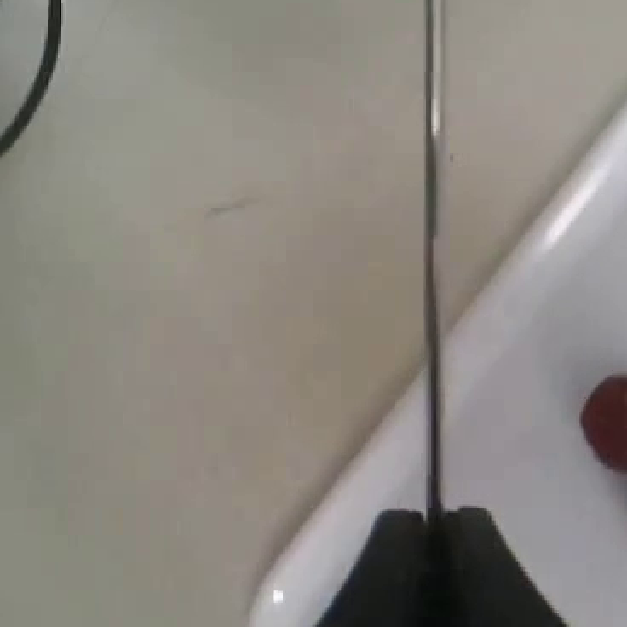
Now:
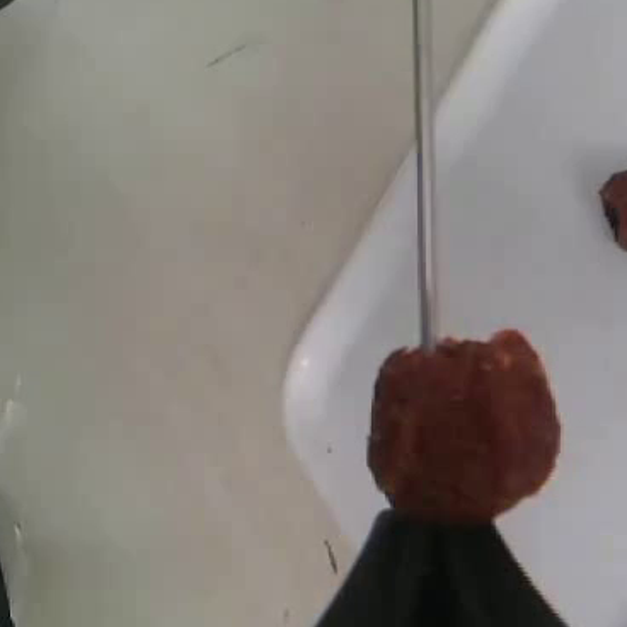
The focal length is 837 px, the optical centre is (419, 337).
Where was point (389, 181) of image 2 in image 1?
[390, 398]
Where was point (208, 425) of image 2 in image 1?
out of view
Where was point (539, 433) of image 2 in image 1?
moved
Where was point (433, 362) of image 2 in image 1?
moved
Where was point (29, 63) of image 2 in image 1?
[12, 171]
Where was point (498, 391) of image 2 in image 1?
moved
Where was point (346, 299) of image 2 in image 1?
[331, 529]
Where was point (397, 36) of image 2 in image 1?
[411, 239]
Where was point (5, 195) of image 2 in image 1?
out of view
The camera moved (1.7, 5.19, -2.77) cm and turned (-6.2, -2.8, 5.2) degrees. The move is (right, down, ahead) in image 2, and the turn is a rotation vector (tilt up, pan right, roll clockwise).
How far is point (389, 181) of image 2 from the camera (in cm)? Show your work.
In image 1: (390, 398)
Lens distortion: small
Without the rotation = (390, 398) rotated by (6.2, 2.8, -5.2) degrees = (432, 308)
Disparity in y = 308 - 181 = 127 px
Pixels from centre = 308 - 337 = -29 px
Depth = (focal length · move down - pixels from centre · move ahead) / disparity = (837 · 5.19 - (-29) · (-2.77)) / 127 = (4344.03 - 80.33) / 127 = 4263.7 / 127 = 33.6 cm
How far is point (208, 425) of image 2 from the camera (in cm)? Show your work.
In image 1: out of view, so can't triangulate
Estimated depth ≈ 39.0 cm
